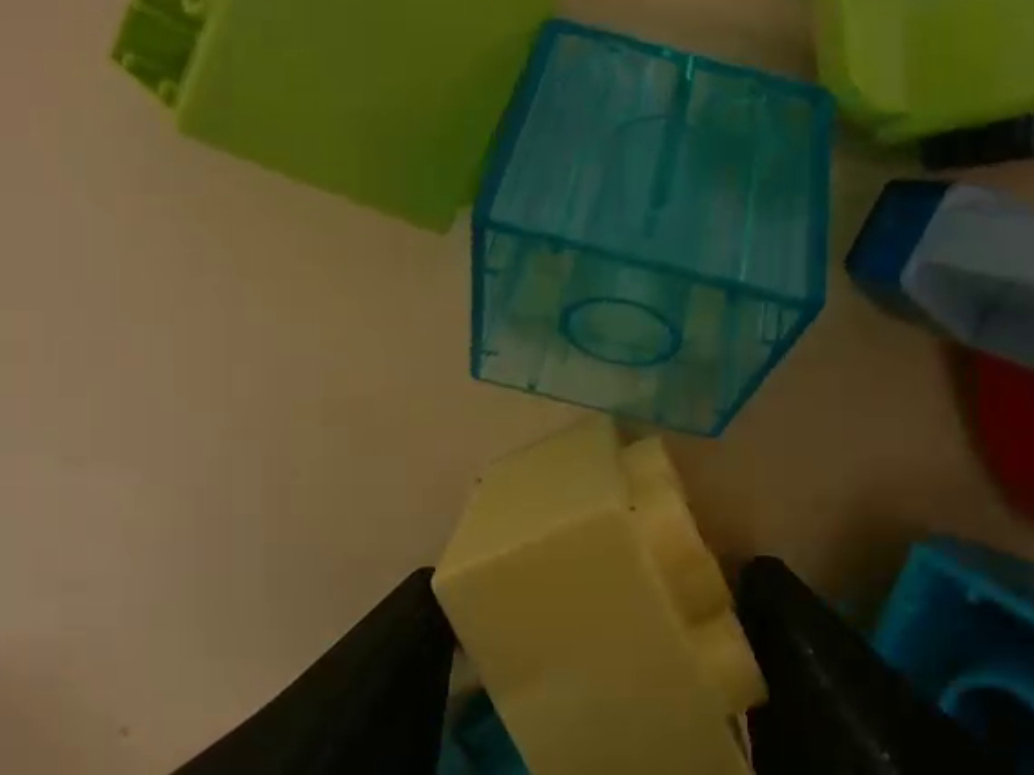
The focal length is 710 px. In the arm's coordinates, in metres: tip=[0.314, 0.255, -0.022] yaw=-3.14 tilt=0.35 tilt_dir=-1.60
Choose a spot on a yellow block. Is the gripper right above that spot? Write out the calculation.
Yellow block: pixel (590, 632)
Spot straight below the gripper: (599, 603)
Offset right in the image ≈ -0.002 m
Offset up in the image ≈ 0.011 m (measured in the arm's xy plane; from this camera angle, the point appears below the landing spot)
Image right, in the arm's axes = (cos(yaw), sin(yaw)) = (cos(-3.14), sin(-3.14)) = (-1.000, -0.002)
Image up, in the arm's axes = (-sin(yaw), cos(yaw)) = (0.002, -1.000)
Move = offset right × image right + offset up × image up = -0.002 × (-1.000, -0.002) + 0.011 × (0.002, -1.000) = (0.002, -0.011) m
Target = tip + move = (0.314, 0.255) + (0.002, -0.011) = (0.316, 0.244) m
Distance to move = √(0.002² + (-0.011)²) = 0.011 m
Lined up (within 0.02 m)? 0.011 < 0.02, so yes
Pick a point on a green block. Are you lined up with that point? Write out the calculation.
Green block: pixel (365, 57)
Spot straight below the gripper: (599, 603)
Offset right in the image ≈ -0.022 m
Offset up in the image ≈ 0.064 m
Image right, in the arm's axes = (cos(yaw), sin(yaw)) = (cos(-3.14), sin(-3.14)) = (-1.000, -0.002)
Image up, in the arm's axes = (-sin(yaw), cos(yaw)) = (0.002, -1.000)
Move = offset right × image right + offset up × image up = -0.022 × (-1.000, -0.002) + 0.064 × (0.002, -1.000) = (0.022, -0.064) m
Target = tip + move = (0.314, 0.255) + (0.022, -0.064) = (0.336, 0.191) m
Distance to move = √(0.022² + (-0.064)²) = 0.068 m
Lined up (within 0.02 m)? 0.068 ≥ 0.02, so no
